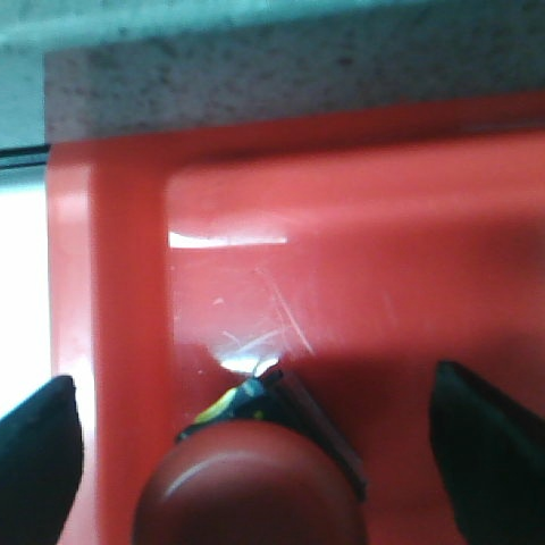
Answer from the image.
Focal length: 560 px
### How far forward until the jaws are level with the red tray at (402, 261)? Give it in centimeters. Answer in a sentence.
The forward distance from the fingertips along the gripper's axis to the red tray at (402, 261) is 4.7 centimeters.

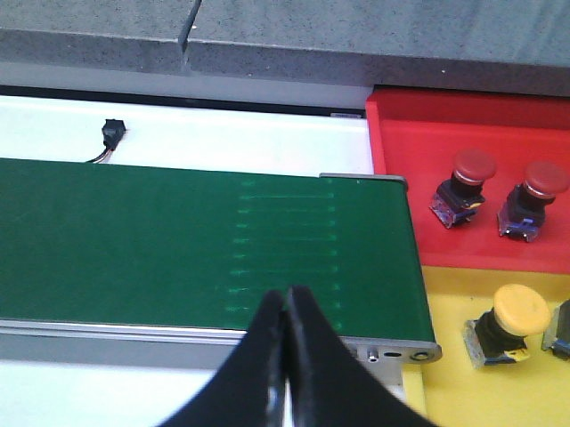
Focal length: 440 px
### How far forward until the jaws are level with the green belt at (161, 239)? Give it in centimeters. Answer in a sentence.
The forward distance from the fingertips along the gripper's axis to the green belt at (161, 239) is 21.0 centimeters.

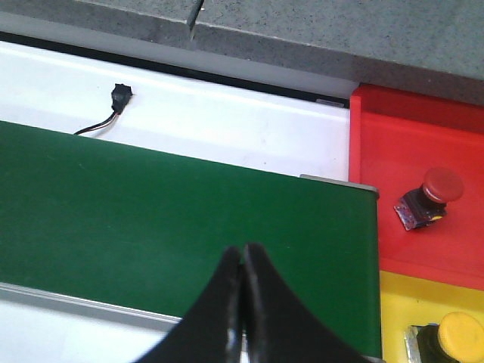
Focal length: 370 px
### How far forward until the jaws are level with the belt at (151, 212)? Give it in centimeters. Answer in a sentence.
The forward distance from the fingertips along the gripper's axis to the belt at (151, 212) is 19.9 centimeters.

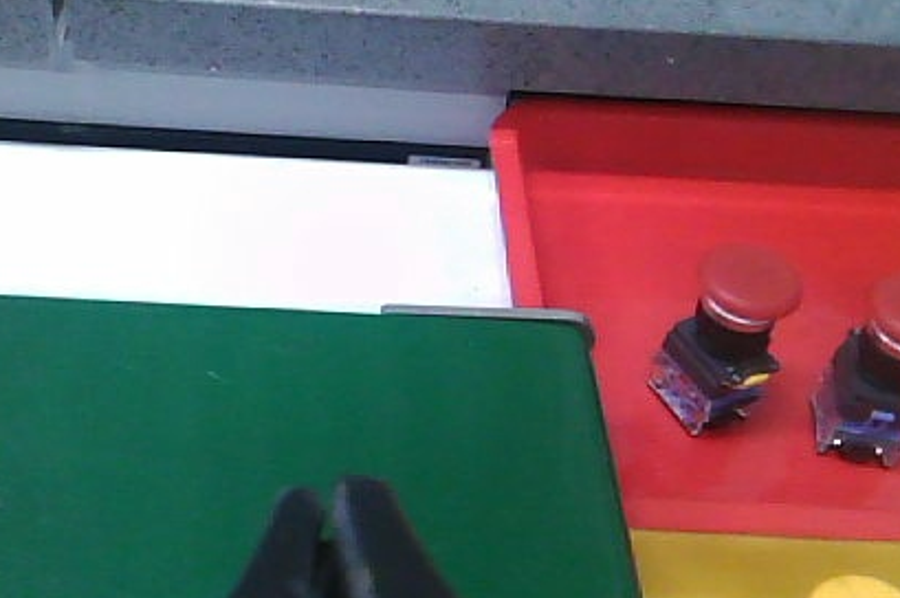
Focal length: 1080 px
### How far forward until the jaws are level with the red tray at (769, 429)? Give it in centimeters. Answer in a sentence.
The forward distance from the fingertips along the gripper's axis to the red tray at (769, 429) is 30.5 centimeters.

